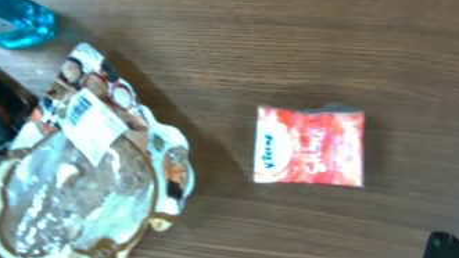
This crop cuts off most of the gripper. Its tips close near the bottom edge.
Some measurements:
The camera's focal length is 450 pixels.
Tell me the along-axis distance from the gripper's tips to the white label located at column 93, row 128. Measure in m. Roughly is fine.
Around 0.21 m.

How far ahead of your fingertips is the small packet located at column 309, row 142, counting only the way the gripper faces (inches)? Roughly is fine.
Around 7 in.

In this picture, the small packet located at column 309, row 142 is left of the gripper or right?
Right.

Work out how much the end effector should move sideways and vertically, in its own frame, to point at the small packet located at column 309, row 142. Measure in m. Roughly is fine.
0.07 m to the right, 0.09 m down.

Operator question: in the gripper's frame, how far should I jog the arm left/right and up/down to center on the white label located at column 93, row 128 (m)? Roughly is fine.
0.08 m to the left, 0.09 m down.

